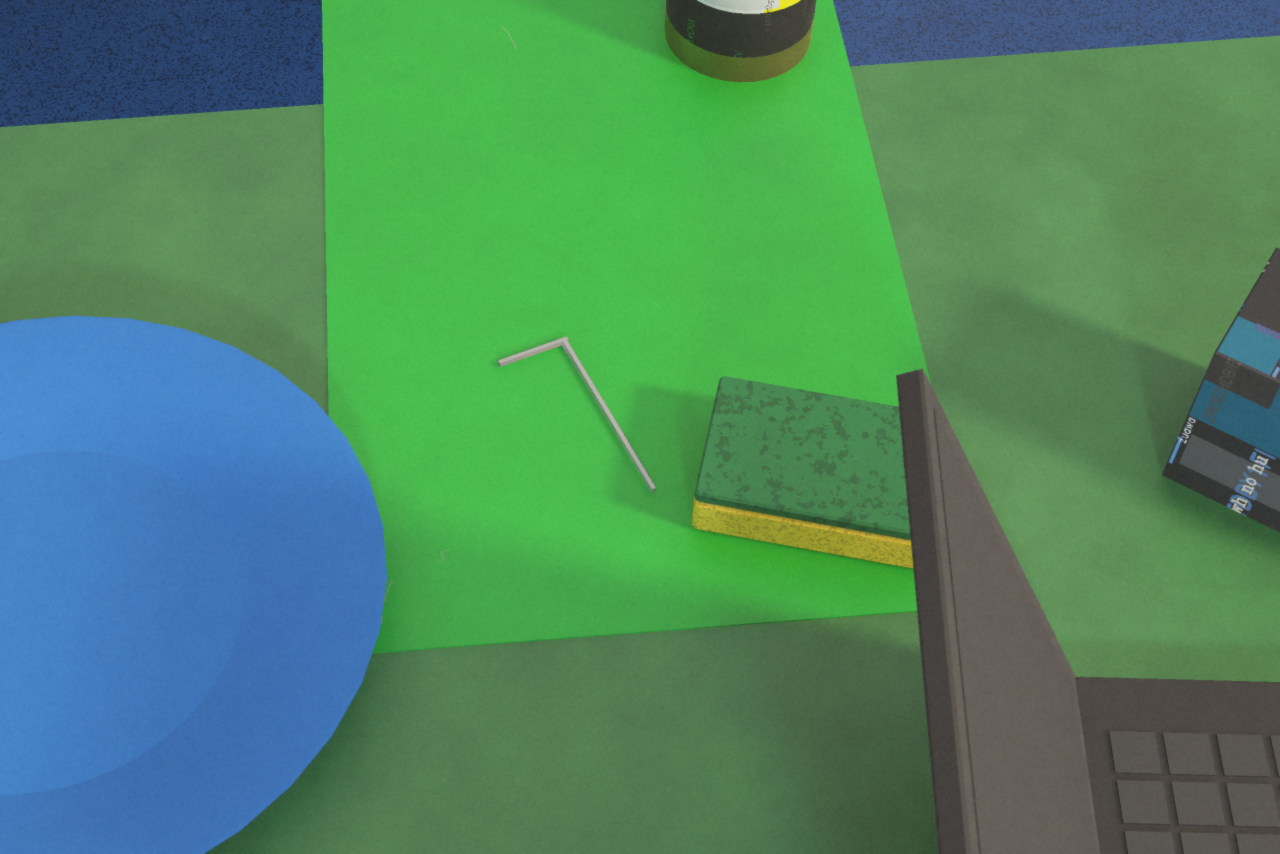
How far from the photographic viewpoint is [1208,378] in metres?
0.709

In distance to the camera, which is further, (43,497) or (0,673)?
(43,497)

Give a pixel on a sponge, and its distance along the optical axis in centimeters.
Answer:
(805,472), 72.3 centimeters

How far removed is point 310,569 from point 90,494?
96 mm

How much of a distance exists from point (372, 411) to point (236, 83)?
112.2 centimetres

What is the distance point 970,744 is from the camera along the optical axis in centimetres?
48.9

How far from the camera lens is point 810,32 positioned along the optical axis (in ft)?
2.934

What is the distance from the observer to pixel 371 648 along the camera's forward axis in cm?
67.6

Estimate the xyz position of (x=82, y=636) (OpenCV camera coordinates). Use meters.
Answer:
(-0.201, 0.076, 0.694)

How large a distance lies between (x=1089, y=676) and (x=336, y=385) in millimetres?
313

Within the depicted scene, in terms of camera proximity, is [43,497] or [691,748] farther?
[43,497]

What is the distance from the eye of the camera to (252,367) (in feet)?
2.461

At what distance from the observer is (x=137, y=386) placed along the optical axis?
29.61 inches

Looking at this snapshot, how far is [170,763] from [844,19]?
1383 mm

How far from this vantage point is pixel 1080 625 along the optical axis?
71.7 centimetres

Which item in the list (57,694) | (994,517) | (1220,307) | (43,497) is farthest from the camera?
(1220,307)

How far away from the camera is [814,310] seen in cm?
80.5

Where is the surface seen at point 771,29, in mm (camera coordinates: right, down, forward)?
(59, -179, 865)
